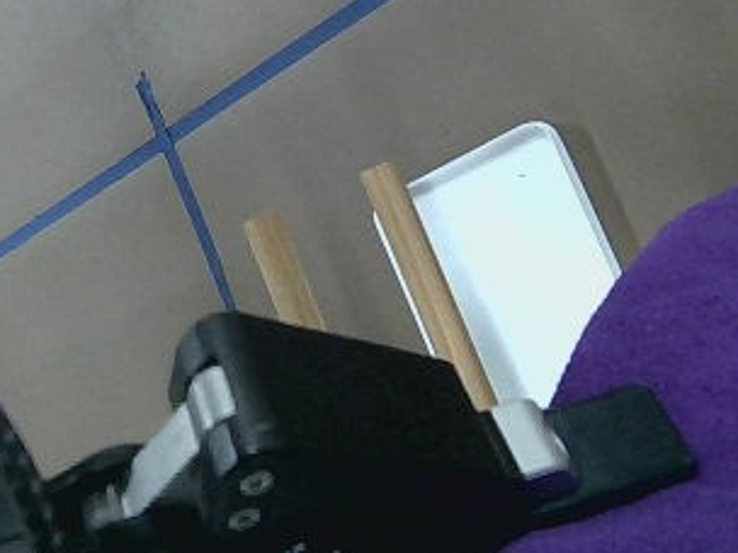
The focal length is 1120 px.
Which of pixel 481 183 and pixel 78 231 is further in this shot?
pixel 78 231

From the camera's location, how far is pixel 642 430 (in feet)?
0.651

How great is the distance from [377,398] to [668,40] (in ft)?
1.088

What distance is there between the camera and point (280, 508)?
0.165m

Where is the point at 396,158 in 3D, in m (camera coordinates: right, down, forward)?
(0.014, -0.058, 0.555)

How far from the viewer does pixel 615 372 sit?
21.8 centimetres

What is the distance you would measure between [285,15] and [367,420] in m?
0.436

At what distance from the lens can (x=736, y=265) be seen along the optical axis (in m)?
0.225

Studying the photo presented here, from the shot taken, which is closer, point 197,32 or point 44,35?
point 197,32

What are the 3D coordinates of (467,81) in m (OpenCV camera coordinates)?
(0.046, -0.091, 0.522)

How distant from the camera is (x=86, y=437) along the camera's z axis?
2.464 ft

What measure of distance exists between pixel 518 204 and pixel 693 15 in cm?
11.5

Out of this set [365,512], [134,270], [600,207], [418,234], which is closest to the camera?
[365,512]

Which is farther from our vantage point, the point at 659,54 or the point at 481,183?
the point at 481,183

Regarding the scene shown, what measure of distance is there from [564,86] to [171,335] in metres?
0.302

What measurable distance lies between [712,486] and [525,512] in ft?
0.109

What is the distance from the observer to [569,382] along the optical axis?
225 mm

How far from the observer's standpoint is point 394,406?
0.587 ft

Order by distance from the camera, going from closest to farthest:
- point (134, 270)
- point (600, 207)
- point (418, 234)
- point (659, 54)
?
1. point (418, 234)
2. point (659, 54)
3. point (600, 207)
4. point (134, 270)

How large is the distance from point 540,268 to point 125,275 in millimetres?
288

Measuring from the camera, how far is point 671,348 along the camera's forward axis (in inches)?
8.53

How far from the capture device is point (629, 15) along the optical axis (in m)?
0.470

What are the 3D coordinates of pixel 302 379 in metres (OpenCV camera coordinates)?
(-0.010, 0.015, 0.168)
